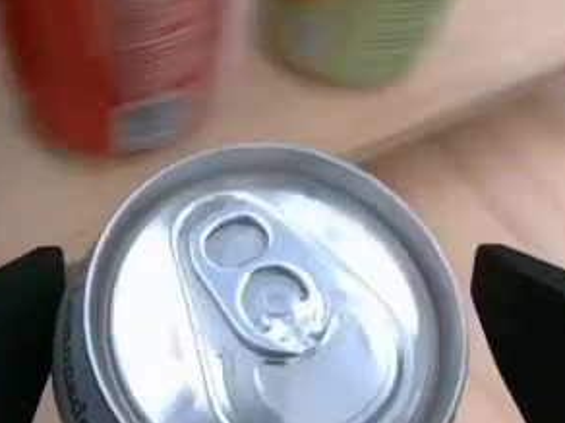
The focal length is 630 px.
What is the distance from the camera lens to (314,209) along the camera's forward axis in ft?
0.351

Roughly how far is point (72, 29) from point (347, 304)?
0.291 ft

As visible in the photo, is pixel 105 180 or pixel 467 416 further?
pixel 467 416

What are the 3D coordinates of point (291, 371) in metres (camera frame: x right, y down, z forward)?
(0.001, 0.023, 0.092)

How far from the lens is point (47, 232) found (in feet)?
0.584

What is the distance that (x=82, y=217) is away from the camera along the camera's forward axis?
18.3 centimetres

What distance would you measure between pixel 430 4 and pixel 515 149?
106 mm

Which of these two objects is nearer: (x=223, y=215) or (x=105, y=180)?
(x=223, y=215)

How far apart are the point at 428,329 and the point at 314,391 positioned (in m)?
0.022

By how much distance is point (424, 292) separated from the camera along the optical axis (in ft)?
0.346

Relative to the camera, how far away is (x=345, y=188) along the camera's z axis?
110 millimetres

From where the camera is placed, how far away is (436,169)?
0.869 feet

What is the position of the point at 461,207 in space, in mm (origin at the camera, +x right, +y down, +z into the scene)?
(70, -2, 257)

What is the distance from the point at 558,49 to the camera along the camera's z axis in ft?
0.829

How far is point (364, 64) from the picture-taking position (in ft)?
0.686

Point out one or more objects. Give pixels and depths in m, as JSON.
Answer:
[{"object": "silver-topped can", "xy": [262, 321], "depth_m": 0.094}]

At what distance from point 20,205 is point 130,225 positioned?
100 millimetres

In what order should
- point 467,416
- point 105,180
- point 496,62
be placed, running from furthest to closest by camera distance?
point 496,62
point 467,416
point 105,180
